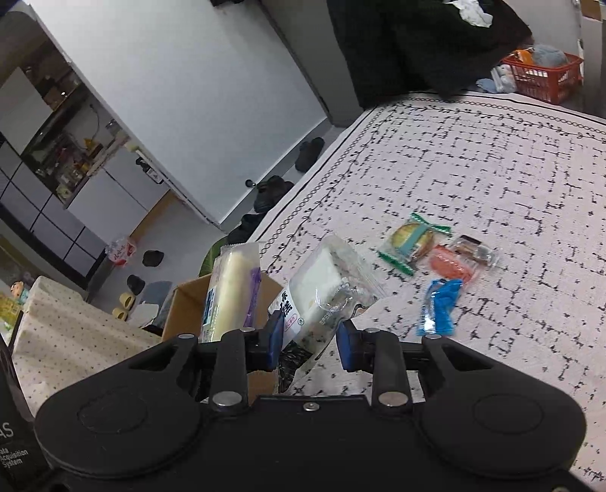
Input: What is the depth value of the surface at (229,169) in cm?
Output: roughly 140 centimetres
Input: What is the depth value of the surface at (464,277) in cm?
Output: roughly 28 centimetres
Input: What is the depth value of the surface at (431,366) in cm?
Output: roughly 7 centimetres
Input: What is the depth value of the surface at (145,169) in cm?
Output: roughly 143 centimetres
